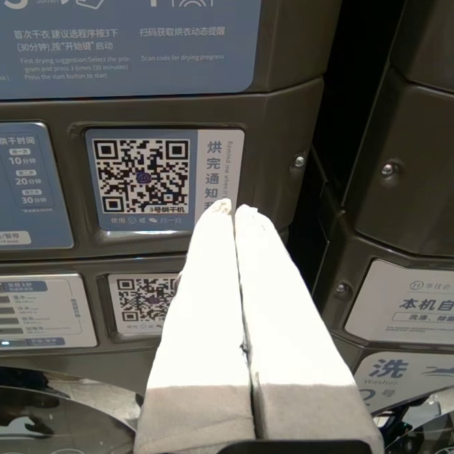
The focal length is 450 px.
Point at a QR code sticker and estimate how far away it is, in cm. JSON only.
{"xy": [141, 165], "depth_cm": 29.4}
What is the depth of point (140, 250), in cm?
34.7
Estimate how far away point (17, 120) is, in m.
0.262
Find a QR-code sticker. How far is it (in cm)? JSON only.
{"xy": [141, 292], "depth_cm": 38.5}
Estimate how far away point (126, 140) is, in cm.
27.9
